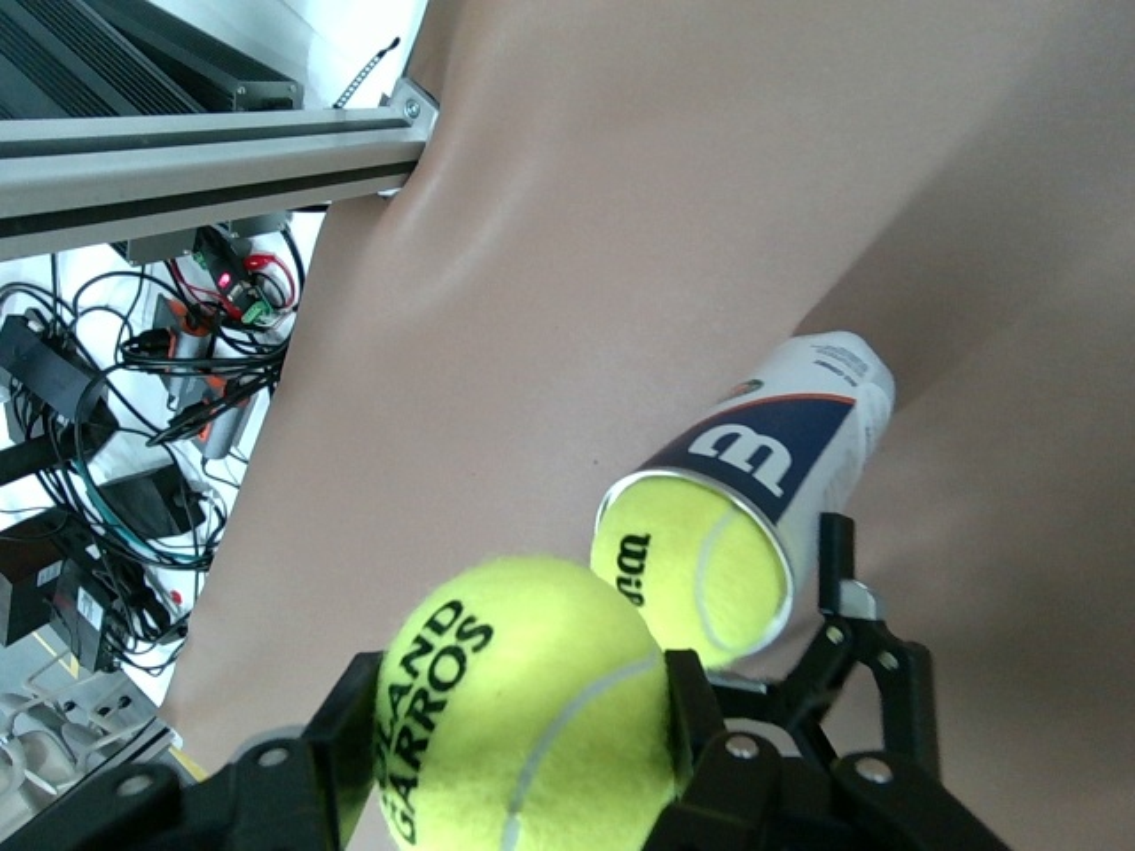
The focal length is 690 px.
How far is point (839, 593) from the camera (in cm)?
25.0
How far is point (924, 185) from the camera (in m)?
0.34
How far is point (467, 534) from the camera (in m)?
0.59
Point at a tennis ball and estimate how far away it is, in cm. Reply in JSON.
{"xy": [522, 722], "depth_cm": 11.9}
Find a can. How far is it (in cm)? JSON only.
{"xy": [786, 444], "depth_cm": 25.9}
